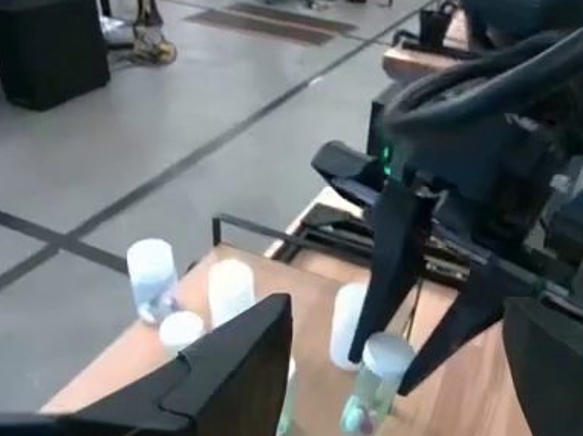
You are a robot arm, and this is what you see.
in gripper-cam coordinates, is the white cap located at (387, 352) an up move or a down move?
Answer:
The gripper should go down.
If the hand keeps moving straight where it points, how far until the fingertips are level with the white cap located at (387, 352)? Round it.
Answer:
About 11 cm along the axis.
